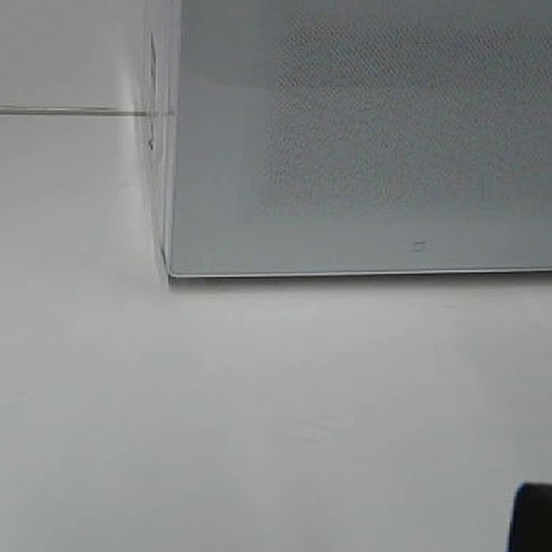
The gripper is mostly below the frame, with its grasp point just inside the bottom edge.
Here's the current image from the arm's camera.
Are the gripper and the microwave at (331, 137) aligned to within 4cm?
Options: No | Yes
Answer: No
Along the line the hand is pointing, how far ahead of the fingertips does the microwave at (331, 137) lie?
Options: 17.6cm | 36.9cm | 4.0cm | 8.4cm
Answer: 36.9cm
